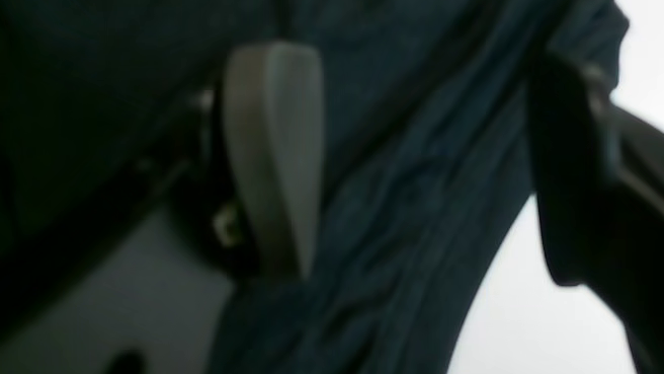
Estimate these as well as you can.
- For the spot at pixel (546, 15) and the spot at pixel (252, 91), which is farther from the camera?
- Of the spot at pixel (546, 15) and the spot at pixel (252, 91), the camera is farther from the spot at pixel (546, 15).
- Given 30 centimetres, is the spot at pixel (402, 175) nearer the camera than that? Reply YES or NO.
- YES
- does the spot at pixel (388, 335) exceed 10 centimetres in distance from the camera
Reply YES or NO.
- YES
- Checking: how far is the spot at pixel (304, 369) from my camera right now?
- The camera is separated from the spot at pixel (304, 369) by 19.0 centimetres.
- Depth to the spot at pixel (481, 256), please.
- The scene depth at the spot at pixel (481, 256) is 18.9 centimetres.
